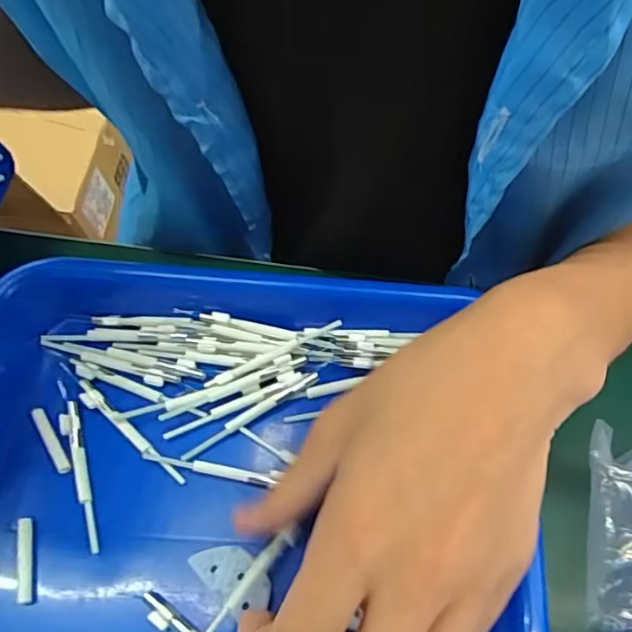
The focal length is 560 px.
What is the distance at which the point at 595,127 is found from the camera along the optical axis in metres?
0.189

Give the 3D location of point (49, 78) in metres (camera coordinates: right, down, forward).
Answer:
(-0.128, -0.115, 0.320)

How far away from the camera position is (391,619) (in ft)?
0.520

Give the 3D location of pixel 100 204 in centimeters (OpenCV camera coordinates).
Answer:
(-33.6, -17.1, 99.7)

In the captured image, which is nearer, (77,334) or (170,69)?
(170,69)

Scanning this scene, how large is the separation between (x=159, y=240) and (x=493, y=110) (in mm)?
190

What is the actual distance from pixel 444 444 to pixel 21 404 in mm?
203

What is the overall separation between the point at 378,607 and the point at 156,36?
0.204 metres

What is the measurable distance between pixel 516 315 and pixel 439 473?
61mm

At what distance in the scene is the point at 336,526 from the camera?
0.167 metres

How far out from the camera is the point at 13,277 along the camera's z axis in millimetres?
283

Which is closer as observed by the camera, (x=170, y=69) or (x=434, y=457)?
(x=434, y=457)

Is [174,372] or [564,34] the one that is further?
[174,372]

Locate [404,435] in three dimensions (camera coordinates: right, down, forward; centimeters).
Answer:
(2.9, 3.9, 17.3)

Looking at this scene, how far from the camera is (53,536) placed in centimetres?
24.1

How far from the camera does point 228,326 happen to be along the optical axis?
280 mm

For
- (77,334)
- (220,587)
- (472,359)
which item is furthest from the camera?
(77,334)

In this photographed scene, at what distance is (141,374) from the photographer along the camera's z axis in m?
0.276

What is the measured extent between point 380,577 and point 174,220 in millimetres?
206

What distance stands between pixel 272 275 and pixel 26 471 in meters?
0.144

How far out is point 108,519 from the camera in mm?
243

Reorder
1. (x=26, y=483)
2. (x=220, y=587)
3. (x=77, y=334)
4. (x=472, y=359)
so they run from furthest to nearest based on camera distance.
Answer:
(x=77, y=334), (x=26, y=483), (x=220, y=587), (x=472, y=359)

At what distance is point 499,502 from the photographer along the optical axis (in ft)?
0.559
